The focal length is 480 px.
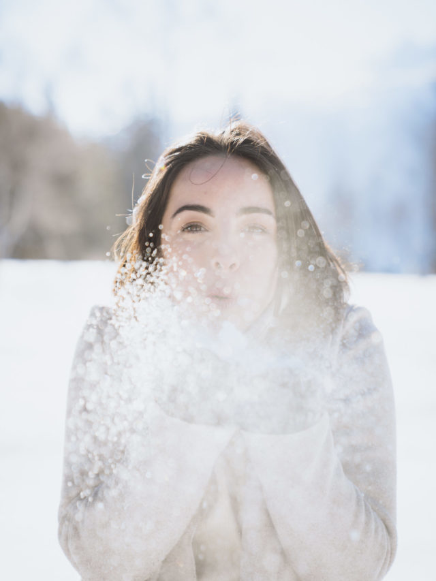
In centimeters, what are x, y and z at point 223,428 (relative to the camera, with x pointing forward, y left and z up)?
(95, -1, -27)

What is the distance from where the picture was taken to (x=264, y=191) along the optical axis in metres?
1.28

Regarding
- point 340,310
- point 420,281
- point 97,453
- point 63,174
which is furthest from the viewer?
point 63,174

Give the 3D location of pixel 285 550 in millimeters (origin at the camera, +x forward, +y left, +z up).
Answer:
(1017, -142, -545)

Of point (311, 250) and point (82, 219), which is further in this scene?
point (82, 219)

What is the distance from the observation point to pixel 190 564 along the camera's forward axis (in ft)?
3.53

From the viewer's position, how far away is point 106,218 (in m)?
26.0

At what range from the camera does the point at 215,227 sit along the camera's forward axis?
1162mm

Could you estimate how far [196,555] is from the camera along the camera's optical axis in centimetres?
113

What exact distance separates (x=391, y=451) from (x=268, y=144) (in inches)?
34.7

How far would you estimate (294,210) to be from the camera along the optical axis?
54.4 inches

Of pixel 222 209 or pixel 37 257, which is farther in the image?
pixel 37 257

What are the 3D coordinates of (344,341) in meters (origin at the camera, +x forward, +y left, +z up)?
(1.25, -0.33, -0.13)

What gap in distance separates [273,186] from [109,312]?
56 centimetres

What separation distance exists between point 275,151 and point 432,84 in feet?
97.4

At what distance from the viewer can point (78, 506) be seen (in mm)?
1013

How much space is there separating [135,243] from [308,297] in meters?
0.53

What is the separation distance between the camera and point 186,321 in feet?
3.59

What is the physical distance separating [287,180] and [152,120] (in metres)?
29.1

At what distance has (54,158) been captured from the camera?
23.2 meters

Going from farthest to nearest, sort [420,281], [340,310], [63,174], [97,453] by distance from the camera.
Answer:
[63,174]
[420,281]
[340,310]
[97,453]

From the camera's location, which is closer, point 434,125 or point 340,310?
point 340,310

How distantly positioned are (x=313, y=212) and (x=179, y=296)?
621mm
